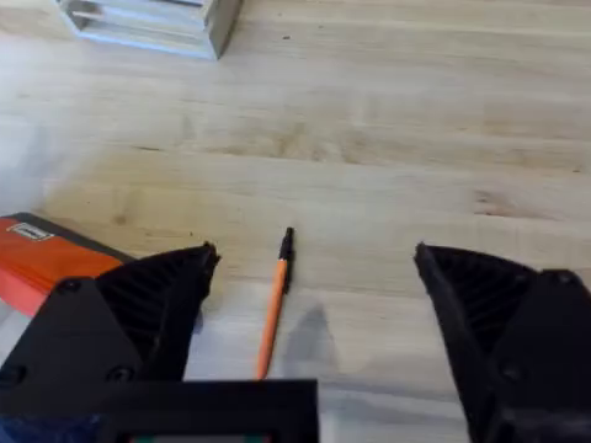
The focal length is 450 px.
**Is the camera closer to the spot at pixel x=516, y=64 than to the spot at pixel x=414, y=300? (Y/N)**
N.

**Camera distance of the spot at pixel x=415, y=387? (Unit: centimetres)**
Around 41cm.

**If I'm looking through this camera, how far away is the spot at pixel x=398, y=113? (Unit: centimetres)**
Around 49cm.

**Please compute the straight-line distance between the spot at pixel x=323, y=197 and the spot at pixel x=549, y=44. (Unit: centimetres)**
Around 32cm.

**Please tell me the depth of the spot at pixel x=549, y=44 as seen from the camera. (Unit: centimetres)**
Around 50cm.

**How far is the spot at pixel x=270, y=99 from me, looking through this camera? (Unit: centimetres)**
Around 51cm.

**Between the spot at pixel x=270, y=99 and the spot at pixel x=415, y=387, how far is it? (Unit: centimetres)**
Around 34cm.

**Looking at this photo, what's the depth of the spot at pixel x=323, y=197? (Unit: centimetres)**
Around 47cm.

